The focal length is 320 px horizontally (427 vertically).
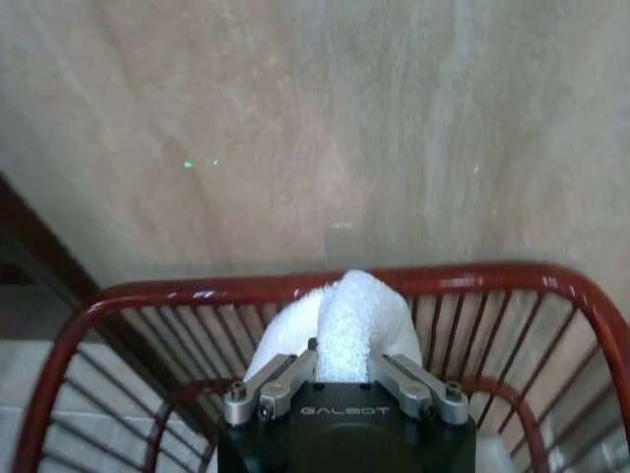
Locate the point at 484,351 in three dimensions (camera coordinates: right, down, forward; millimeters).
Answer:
(161, 79, 307)

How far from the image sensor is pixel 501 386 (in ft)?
1.09

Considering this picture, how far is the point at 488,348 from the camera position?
0.30 metres

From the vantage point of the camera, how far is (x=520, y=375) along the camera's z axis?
31.8 cm

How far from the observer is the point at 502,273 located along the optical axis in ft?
0.77

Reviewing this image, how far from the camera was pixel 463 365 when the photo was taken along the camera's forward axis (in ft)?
1.06

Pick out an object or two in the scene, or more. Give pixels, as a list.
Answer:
- towel [346,313]

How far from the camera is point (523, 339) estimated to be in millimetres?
288

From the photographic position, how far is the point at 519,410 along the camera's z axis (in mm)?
340

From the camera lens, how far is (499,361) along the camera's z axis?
1.025 ft

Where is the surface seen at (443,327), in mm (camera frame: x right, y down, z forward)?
(117, 59, 298)

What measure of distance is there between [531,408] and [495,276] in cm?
18.0
